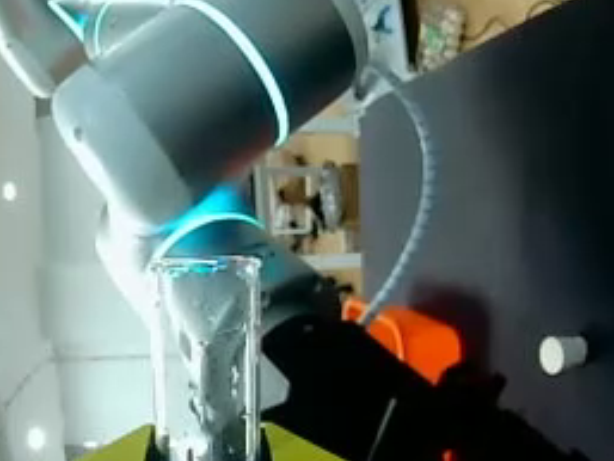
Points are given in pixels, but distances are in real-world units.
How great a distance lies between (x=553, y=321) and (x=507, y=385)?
0.247ft

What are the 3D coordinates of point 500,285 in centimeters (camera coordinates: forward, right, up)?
(38.2, 15.5, -4.2)

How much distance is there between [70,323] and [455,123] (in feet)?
17.049

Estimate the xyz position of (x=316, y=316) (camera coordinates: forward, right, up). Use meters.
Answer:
(0.252, 0.005, -0.043)

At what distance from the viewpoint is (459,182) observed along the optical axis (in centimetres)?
43.8

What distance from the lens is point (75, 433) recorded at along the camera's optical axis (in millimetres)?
4960

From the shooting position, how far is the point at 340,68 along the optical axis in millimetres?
262

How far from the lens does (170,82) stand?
22.1 cm

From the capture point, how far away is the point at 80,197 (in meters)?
4.783

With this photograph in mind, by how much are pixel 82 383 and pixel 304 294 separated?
5487 millimetres

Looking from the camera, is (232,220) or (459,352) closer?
(232,220)

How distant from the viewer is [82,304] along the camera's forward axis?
15.850 ft

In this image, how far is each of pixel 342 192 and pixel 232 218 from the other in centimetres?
199.5

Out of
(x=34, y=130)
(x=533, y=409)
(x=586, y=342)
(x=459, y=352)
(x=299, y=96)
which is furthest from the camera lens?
(x=34, y=130)

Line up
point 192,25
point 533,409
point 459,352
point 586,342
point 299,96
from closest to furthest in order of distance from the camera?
point 192,25 < point 299,96 < point 586,342 < point 533,409 < point 459,352

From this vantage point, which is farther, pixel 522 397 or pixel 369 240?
pixel 369 240

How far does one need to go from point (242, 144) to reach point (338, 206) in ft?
6.776

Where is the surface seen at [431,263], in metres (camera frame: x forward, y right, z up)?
(0.497, 0.125, -0.033)

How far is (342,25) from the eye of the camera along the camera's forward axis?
0.827 ft

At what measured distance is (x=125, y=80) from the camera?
0.220 m

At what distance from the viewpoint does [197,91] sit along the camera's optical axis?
22.4cm

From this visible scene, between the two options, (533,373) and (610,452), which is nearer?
(610,452)

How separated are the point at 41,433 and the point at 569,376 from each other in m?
5.129
